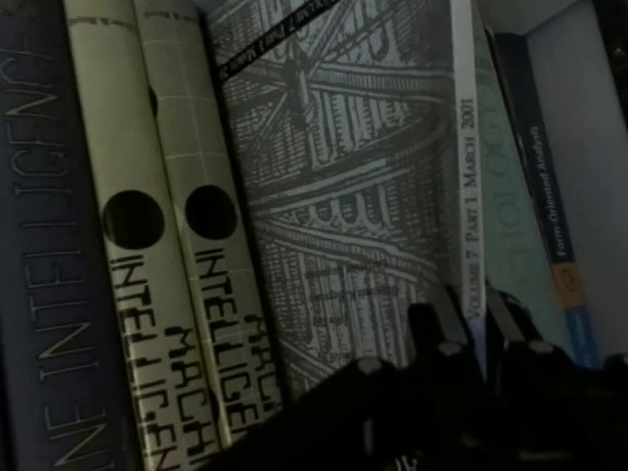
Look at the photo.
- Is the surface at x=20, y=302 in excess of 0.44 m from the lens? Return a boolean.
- false
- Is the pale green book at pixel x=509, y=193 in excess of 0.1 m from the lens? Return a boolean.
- true
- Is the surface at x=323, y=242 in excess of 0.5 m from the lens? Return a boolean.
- false
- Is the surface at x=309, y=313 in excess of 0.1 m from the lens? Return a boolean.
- true
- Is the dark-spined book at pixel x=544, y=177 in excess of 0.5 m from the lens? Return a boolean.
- false
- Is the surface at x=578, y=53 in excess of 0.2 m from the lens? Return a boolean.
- true
